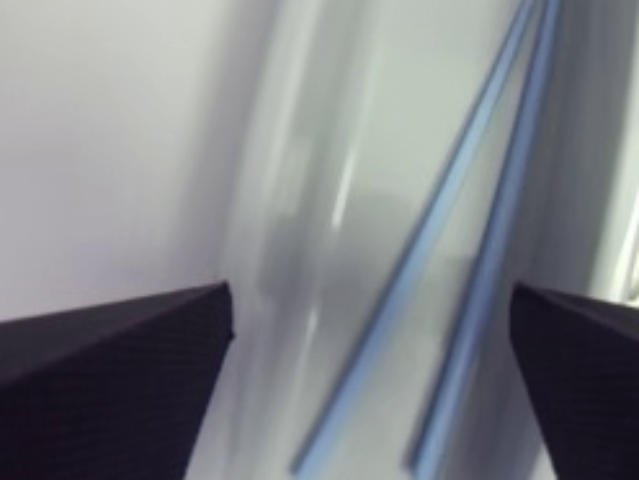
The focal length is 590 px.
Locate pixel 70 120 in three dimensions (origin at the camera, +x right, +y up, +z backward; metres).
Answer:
(-0.086, 0.038, -0.185)

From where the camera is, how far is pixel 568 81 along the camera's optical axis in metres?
0.160

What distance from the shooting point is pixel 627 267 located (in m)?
0.121

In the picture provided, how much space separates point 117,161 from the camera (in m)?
0.183

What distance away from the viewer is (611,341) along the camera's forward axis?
75 millimetres

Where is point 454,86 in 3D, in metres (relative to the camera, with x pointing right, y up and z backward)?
(0.041, 0.046, -0.170)

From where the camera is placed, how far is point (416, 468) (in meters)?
0.173

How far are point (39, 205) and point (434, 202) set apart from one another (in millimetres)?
131

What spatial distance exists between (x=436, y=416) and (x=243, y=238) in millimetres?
84

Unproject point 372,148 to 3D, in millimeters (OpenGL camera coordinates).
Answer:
(16, 27, -173)

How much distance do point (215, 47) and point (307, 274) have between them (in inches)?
3.06

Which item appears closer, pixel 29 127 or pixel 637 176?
pixel 637 176

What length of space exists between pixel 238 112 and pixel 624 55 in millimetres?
114

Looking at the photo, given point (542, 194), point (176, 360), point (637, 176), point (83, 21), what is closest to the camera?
point (176, 360)

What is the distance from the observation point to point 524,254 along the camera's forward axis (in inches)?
6.51

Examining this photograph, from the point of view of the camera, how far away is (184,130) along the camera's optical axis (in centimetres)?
18.1

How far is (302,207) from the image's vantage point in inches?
6.07

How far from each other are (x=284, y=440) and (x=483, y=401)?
0.061 meters

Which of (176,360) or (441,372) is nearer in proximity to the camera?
(176,360)

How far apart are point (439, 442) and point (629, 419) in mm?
107

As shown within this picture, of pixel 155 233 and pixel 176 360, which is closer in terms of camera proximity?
pixel 176 360

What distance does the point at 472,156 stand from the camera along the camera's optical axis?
0.170 metres

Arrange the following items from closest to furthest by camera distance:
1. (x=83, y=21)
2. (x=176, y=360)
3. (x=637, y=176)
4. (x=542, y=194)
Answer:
(x=176, y=360), (x=637, y=176), (x=542, y=194), (x=83, y=21)
